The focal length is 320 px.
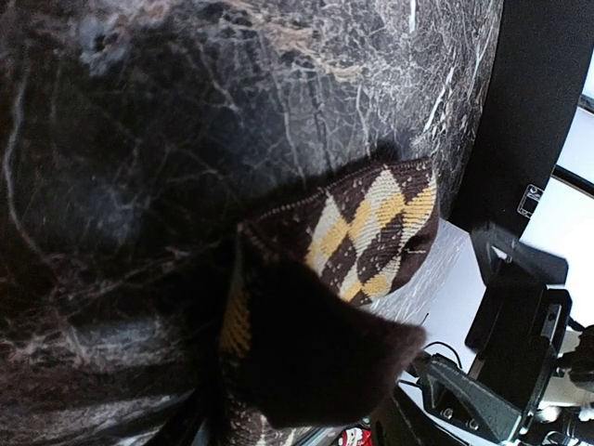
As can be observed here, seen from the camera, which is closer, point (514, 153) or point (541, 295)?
point (541, 295)

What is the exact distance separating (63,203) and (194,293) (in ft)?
0.12

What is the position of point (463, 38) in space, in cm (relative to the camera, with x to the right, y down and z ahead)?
(8.7, -9.3, 12.4)

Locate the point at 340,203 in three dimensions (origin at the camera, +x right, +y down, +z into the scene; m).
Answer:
(0.015, -0.006, 0.091)

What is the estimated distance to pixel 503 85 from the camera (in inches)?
7.81

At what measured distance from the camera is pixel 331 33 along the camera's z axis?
62 mm

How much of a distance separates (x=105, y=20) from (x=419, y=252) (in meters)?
0.15

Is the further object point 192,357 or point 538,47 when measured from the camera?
point 538,47

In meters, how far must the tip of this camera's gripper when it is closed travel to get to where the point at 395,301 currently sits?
0.20

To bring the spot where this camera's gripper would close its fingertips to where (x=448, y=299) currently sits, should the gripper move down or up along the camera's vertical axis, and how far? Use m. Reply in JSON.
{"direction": "down", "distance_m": 0.151}

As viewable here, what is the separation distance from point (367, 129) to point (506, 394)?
0.18 metres

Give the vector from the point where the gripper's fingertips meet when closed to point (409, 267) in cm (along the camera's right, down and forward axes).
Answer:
(5.7, -3.3, 5.5)

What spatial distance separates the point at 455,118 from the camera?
6.42 inches

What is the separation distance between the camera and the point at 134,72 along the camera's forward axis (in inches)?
1.49

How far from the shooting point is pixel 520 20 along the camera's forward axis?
0.526 ft

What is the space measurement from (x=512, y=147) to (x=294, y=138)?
242 millimetres

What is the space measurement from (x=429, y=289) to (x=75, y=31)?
530mm

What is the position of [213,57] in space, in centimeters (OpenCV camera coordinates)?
(-1.2, -2.7, 4.6)

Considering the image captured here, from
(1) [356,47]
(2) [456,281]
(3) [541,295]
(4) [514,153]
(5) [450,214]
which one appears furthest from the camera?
(2) [456,281]

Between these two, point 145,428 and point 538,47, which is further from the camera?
point 538,47

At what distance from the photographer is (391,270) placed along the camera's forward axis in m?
0.14

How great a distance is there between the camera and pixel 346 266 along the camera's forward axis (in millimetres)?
117

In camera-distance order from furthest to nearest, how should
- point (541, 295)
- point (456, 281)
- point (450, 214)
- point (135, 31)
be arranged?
1. point (456, 281)
2. point (450, 214)
3. point (541, 295)
4. point (135, 31)

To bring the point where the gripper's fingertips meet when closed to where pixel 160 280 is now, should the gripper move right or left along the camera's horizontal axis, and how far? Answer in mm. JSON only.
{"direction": "left", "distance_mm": 28}

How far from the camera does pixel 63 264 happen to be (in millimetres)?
42

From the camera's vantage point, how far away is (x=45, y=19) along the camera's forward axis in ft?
0.08

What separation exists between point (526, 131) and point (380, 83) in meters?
0.20
